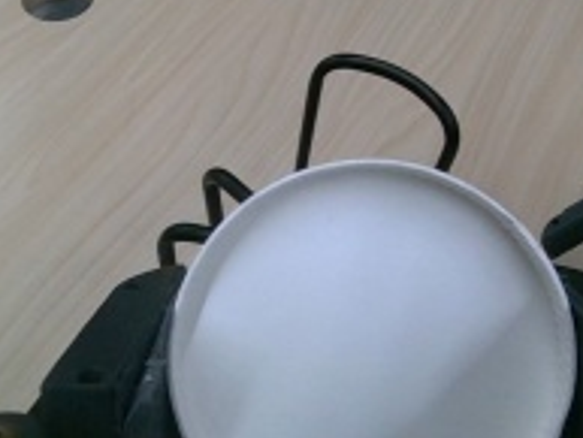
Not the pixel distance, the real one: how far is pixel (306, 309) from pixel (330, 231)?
roughly 0.011 m
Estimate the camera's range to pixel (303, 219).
About 0.086 m from the camera.
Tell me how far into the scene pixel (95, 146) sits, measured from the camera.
0.403 m, roughly.
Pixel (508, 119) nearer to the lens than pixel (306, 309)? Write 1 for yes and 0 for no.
0
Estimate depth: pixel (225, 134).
Its depth is about 0.416 m.
